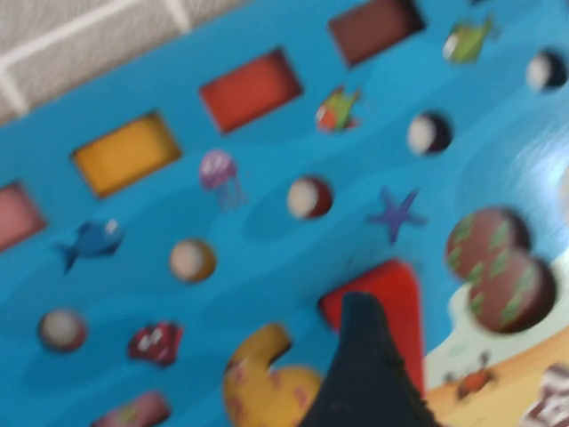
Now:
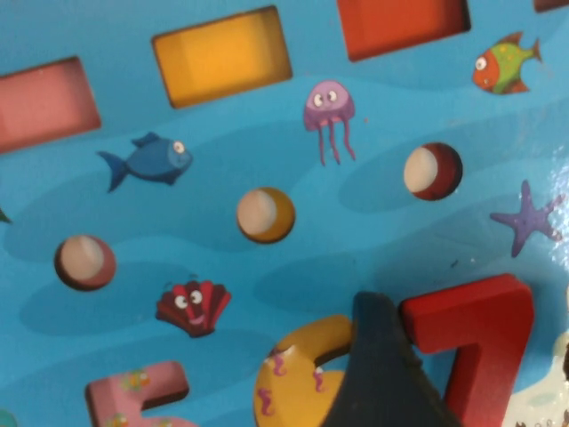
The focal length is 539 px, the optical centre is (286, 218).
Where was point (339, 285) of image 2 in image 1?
[264, 299]
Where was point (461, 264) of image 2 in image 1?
[355, 260]
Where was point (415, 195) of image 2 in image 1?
[304, 216]
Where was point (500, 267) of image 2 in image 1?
[383, 255]
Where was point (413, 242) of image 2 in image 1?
[312, 253]
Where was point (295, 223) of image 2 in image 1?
[218, 260]
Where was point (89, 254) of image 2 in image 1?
[65, 323]
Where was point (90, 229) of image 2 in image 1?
[60, 304]
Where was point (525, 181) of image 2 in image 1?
[383, 186]
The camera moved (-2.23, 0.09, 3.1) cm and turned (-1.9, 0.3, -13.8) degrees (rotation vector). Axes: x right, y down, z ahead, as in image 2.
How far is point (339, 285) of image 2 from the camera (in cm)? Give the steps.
Match in image 1: (264, 299)
Lens distortion: small
Without the rotation = (264, 299) rotated by (1.9, -0.3, 13.8) degrees = (245, 273)
Shift in x = 245 − 339 = -94 px
Pixels from centre = 245 − 286 = -41 px
Depth = (focal length × move right − pixels from centre × move ahead) ÷ shift = (539 × (-2.23) − (-41) × 3.1) ÷ (-94) = (-1201.97 − (-127.1)) ÷ (-94) = -1074.87 ÷ (-94) = 11.4 cm
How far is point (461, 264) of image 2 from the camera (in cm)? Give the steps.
Match in image 1: (355, 260)
Lens distortion: small
Without the rotation = (355, 260) rotated by (1.9, -0.3, 13.8) degrees = (342, 257)
Shift in x = 342 − 461 = -119 px
Pixels from centre = 342 − 286 = 56 px
Depth = (focal length × move right − pixels from centre × move ahead) ÷ shift = (539 × (-2.23) − 56 × 3.1) ÷ (-119) = (-1201.97 − 173.6) ÷ (-119) = -1375.57 ÷ (-119) = 11.6 cm
